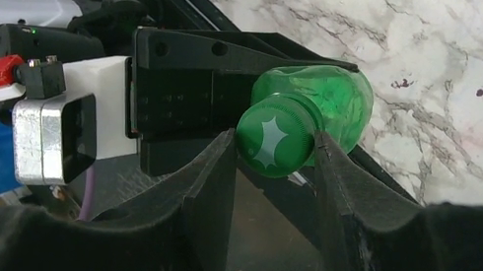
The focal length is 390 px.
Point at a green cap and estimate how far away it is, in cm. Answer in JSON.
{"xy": [275, 131], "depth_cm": 14.3}
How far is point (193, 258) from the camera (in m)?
0.078
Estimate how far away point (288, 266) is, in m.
0.533
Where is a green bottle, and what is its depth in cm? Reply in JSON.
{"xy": [300, 101], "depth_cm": 15.8}
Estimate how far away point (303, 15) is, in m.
0.481
